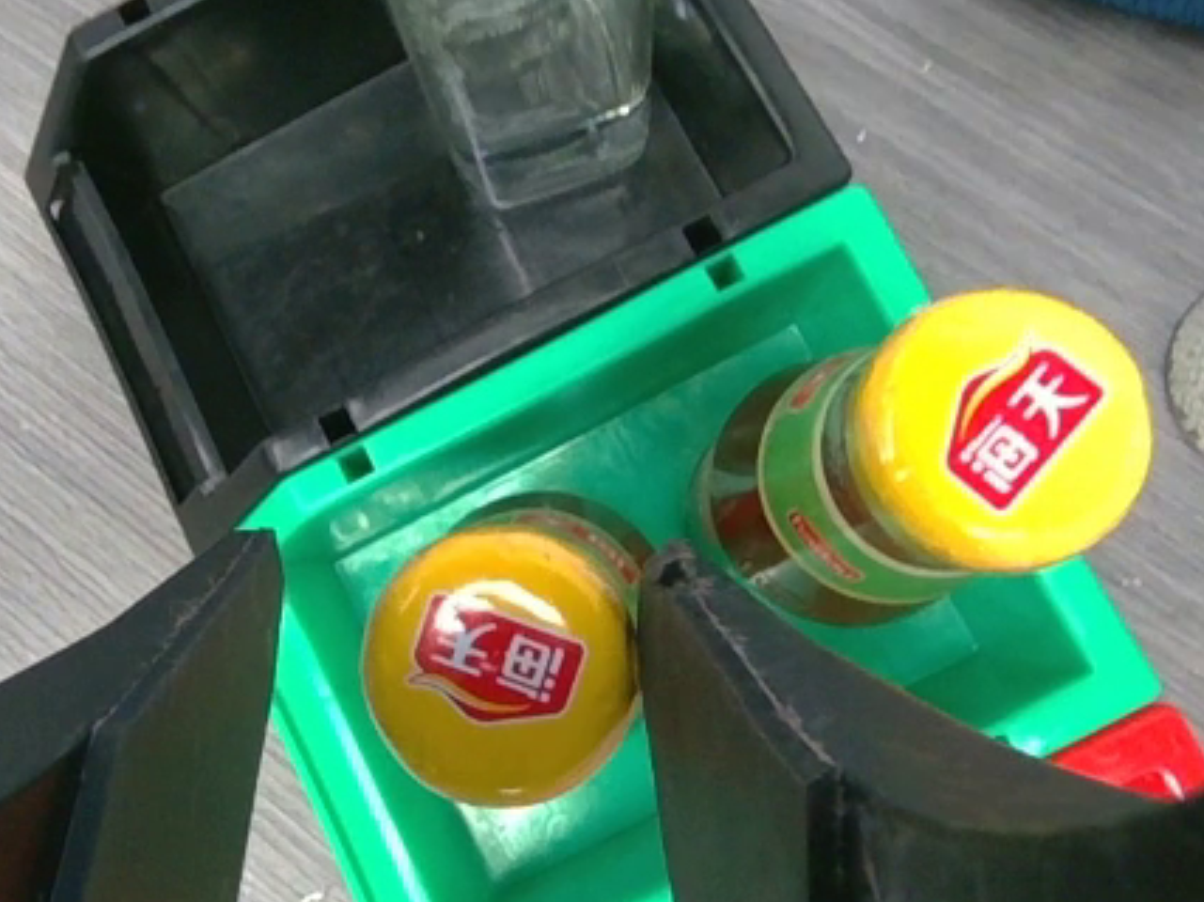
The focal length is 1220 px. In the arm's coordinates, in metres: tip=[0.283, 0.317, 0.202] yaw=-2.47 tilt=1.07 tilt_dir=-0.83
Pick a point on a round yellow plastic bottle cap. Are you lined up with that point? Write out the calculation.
Round yellow plastic bottle cap: at (999, 432)
Going straight down, the gripper lands at: (448, 565)
Error right in the image ≈ 0.065 m
Error up in the image ≈ 0.014 m
Image right, in the arm's axes = (cos(yaw), sin(yaw)) = (cos(-2.47), sin(-2.47)) = (-0.783, -0.622)
Image up, in the arm's axes = (-sin(yaw), cos(yaw)) = (0.622, -0.783)
Move = error right × image right + error up × image up = 0.065 × (-0.783, -0.622) + 0.014 × (0.622, -0.783) = (-0.042, -0.051) m
Goal = tip + move = (0.283, 0.317) + (-0.042, -0.051) = (0.241, 0.266) m
Length of the move = √((-0.042)² + (-0.051)²) = 0.066 m
Lined up (within 0.02 m)? 0.066 ≥ 0.02, so no
